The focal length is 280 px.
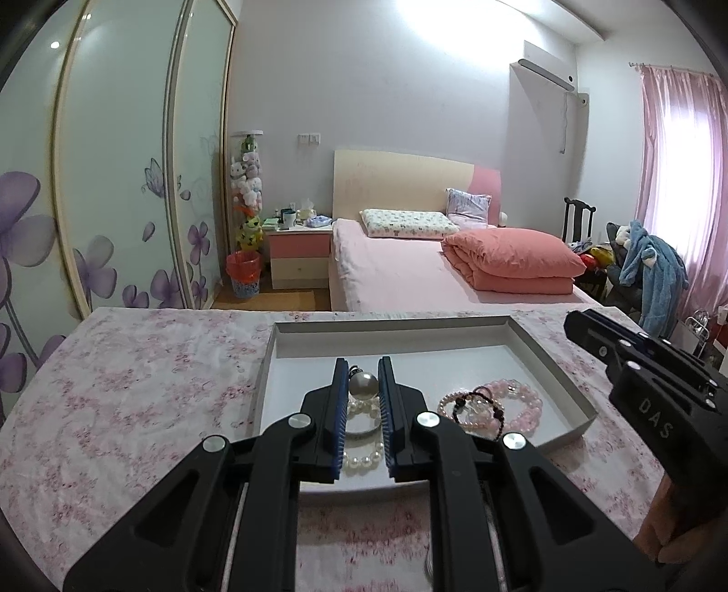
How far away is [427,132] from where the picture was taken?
1.980 metres

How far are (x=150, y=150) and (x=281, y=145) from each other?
116.1cm

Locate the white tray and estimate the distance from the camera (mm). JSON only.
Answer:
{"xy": [485, 357], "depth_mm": 338}

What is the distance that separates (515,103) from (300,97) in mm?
1954

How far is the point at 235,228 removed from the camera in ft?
6.611

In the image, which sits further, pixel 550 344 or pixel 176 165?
pixel 176 165

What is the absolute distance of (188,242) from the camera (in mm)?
1415

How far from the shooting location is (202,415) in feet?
0.739

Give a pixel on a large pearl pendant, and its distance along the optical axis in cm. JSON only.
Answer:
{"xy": [363, 385], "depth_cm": 12.1}

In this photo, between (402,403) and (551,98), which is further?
(551,98)

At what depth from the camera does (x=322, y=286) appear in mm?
2096

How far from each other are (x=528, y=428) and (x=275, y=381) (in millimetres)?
269

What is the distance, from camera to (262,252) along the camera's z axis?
203.9 centimetres

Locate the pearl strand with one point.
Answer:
(362, 460)

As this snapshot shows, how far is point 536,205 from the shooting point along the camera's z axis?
237.3 cm

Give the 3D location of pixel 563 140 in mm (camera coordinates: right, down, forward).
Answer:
(2155, -1678, 2083)

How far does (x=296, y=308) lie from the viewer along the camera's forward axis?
185.7 centimetres

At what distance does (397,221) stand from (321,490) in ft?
6.087

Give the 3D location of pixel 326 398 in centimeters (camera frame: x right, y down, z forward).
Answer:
(-1.2, 3.4, 8.8)

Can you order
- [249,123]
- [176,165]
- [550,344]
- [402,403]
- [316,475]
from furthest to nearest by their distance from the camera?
[249,123]
[176,165]
[550,344]
[402,403]
[316,475]
